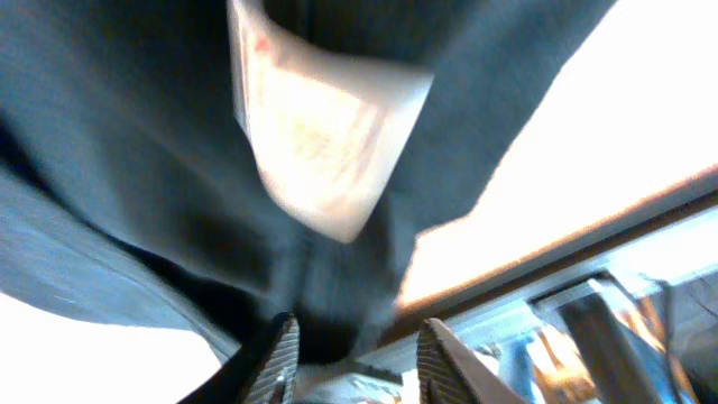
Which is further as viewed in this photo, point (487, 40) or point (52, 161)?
point (52, 161)

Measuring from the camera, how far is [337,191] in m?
0.153

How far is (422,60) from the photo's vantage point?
0.116 m

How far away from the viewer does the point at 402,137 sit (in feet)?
0.457

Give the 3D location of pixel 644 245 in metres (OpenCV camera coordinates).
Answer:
(0.144, 0.021, 0.182)

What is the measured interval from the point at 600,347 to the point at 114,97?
25.0cm

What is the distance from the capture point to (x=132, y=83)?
0.118 meters

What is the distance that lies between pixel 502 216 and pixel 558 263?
0.179 feet

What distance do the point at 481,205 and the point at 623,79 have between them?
0.241 ft

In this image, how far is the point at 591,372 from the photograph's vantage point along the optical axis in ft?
0.633

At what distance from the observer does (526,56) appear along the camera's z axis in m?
0.118

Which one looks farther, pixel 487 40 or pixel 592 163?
pixel 592 163

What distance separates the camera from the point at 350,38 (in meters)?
0.110

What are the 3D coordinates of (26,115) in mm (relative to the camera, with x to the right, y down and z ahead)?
(-116, -30, 125)

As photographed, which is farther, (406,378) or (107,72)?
(406,378)

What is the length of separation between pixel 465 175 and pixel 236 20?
10.5cm

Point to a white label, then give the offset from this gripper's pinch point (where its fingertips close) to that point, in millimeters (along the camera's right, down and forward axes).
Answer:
(320, 135), offset (-14, -58, 37)

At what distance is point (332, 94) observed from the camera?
4.79 inches
